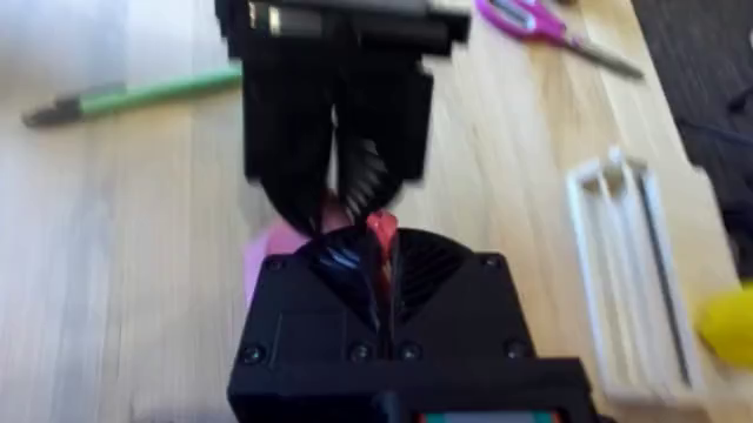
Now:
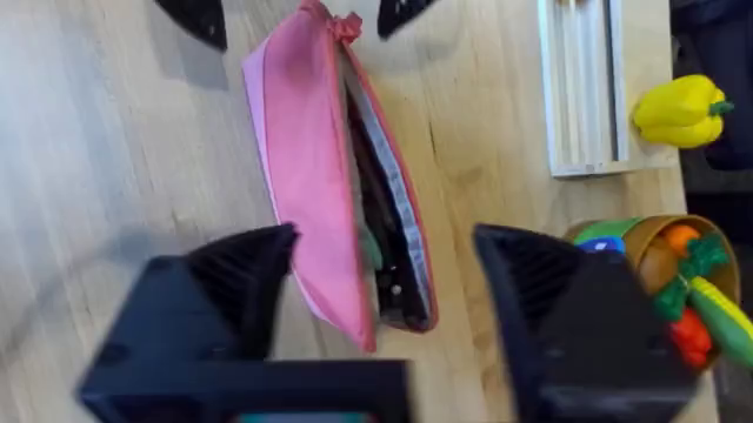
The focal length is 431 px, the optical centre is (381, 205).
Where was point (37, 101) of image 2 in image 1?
[29, 265]
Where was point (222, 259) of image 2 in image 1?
on the gripper
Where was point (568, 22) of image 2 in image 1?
[605, 215]
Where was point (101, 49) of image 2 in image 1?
[112, 219]
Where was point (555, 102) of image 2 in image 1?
[600, 303]
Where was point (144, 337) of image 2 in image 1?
on the gripper
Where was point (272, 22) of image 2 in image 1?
hidden
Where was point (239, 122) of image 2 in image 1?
[234, 302]
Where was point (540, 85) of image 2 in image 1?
[580, 282]
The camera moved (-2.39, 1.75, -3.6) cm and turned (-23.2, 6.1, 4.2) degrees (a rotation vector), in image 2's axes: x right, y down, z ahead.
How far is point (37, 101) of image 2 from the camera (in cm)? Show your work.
Same point in image 1: (29, 265)
Lens distortion: small
Without the rotation = (29, 265) rotated by (23.2, -6.1, -4.2) degrees = (-62, 116)
Shift in x = -62 - 37 = -99 px
Pixels from centre = -62 - 381 = -443 px
Depth = (focal length * move right - pixels from centre * move ahead) / shift = (431 * (-2.39) - (-443) * (-3.6)) / (-99) = (-1030.09 - 1594.8) / (-99) = -2624.89 / (-99) = 26.5 cm
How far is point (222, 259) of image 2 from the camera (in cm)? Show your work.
Same point in image 1: it moves with the camera, so can't triangulate
Depth: about 15.5 cm
